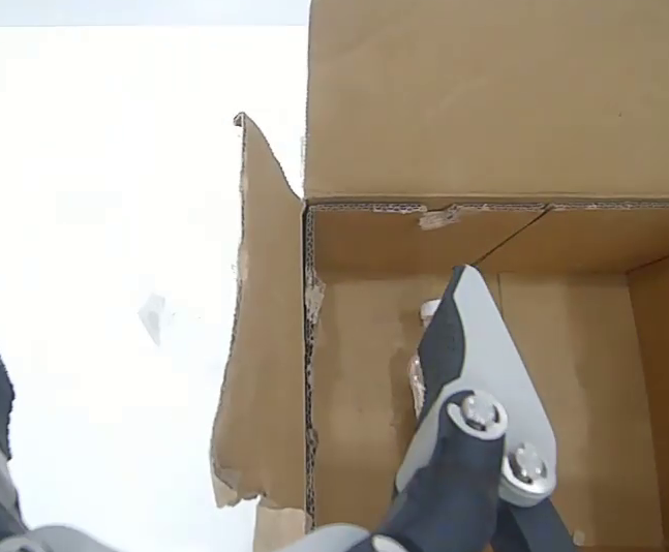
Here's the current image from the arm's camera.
**Question:** distance from camera to point (376, 197), in inches?
**Answer:** 13

**Question:** Need depth of point (118, 340) from the camera. Measure in inches.
**Answer:** 17

**Question:** how much farther is point (68, 474) compared to point (408, 20)
Measure in inches.
**Answer:** 5

**Question:** How much distance separates the camera from point (580, 311), in inches?
**Answer:** 19

**Question:** Give me the range from the camera to point (564, 245). Measure in inches.
**Answer:** 17

**Question:** Straight-line distance, point (580, 311) to point (564, 245), in inches?
**Answer:** 4

**Question:** Judging from the image, how far is point (376, 197) from point (118, 340), in inches?
**Answer:** 11

**Question:** how far away is point (12, 124) from the camera in this shot
Measure in inches.
**Answer:** 19

